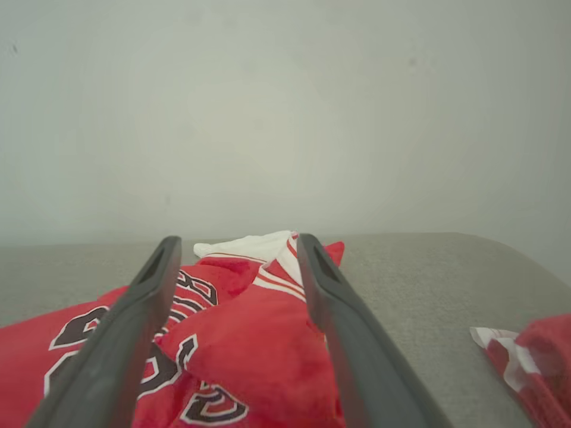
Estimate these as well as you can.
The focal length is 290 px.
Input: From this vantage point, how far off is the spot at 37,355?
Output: About 16.5 cm from the camera.
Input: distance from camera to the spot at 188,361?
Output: That's 15.1 cm.
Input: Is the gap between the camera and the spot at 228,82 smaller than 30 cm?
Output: no
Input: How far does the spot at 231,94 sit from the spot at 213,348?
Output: They're about 40.3 cm apart.
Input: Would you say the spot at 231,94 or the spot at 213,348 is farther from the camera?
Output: The spot at 231,94 is deeper.
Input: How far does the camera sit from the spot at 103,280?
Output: Around 27.9 cm.
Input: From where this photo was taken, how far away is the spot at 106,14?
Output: I'd say 39.8 cm.
